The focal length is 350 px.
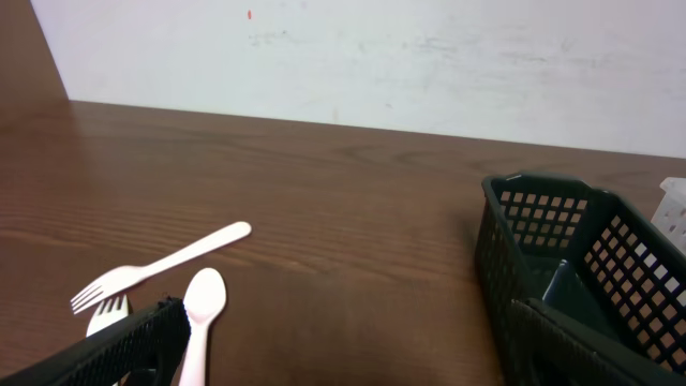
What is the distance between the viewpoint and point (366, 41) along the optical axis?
0.542 meters

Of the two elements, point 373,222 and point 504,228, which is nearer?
point 504,228

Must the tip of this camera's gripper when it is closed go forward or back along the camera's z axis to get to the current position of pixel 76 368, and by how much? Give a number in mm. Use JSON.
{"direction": "back", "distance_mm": 34}

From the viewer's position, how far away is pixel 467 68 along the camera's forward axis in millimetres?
549

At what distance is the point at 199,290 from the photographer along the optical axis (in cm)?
29.9

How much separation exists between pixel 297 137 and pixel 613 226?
0.427 metres

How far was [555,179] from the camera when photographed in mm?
319

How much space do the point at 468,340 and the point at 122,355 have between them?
0.267 m

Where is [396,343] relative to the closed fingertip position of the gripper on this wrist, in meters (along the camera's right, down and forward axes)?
(0.041, 0.084, 0.178)

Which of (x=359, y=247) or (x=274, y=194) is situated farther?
(x=274, y=194)

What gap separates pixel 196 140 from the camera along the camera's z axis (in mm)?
534

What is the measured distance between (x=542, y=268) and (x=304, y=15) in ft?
1.550

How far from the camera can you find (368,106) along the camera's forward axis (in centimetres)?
59.8

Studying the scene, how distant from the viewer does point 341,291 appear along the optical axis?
31.2cm

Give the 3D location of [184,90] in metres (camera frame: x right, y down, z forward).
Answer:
(-0.285, -0.183, 0.614)

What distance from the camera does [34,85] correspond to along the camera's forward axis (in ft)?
1.896

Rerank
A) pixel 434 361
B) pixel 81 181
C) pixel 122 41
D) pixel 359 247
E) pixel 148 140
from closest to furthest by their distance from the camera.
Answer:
pixel 434 361 < pixel 359 247 < pixel 81 181 < pixel 148 140 < pixel 122 41

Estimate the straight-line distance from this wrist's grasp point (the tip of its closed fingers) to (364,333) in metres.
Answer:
0.200

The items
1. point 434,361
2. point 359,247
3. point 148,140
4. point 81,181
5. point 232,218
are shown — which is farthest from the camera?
point 148,140

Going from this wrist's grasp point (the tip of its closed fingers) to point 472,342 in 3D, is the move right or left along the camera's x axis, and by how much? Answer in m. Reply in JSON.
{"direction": "right", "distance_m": 0.103}

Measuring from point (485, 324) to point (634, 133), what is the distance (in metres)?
0.515

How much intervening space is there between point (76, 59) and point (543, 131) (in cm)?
81.9

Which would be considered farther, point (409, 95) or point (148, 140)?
point (409, 95)

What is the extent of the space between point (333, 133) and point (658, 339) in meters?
0.466

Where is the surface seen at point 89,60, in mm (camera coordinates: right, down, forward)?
(-445, -232, 599)

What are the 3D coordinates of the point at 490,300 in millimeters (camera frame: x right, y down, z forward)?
(123, 91, 295)

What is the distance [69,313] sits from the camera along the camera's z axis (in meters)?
0.274
